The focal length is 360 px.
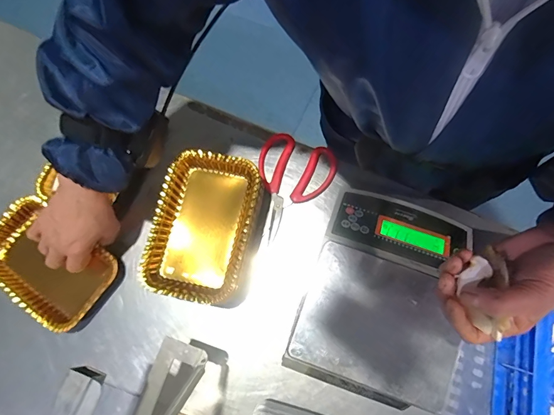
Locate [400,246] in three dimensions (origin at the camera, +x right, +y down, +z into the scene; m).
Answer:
(0.159, 0.050, 0.450)

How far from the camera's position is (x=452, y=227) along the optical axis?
0.474m

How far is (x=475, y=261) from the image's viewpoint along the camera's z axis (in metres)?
0.288

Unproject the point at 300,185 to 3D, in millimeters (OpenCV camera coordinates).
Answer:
(36, -32, 544)

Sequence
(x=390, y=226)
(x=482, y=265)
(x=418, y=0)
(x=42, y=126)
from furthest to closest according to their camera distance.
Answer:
(x=42, y=126), (x=390, y=226), (x=482, y=265), (x=418, y=0)

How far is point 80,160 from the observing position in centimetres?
41.2

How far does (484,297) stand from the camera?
0.265 metres

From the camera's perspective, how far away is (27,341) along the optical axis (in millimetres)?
538

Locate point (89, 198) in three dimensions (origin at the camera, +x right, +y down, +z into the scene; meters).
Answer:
(-0.223, -0.011, 0.453)

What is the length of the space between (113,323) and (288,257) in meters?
0.262

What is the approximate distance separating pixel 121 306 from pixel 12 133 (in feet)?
1.159

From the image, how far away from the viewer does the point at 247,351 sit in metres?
0.496

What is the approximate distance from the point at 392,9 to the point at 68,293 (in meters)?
0.537

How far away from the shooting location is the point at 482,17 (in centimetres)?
18.1

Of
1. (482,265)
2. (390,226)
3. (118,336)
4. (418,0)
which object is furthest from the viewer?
(118,336)

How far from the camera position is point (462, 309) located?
283 millimetres

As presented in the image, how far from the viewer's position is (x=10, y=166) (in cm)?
62.1

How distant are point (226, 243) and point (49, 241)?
0.214 metres

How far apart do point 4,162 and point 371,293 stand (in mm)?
611

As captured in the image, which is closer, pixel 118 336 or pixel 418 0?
pixel 418 0

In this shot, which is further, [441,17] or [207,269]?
[207,269]

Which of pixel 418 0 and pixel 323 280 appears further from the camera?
pixel 323 280

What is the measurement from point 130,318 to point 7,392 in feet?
0.567
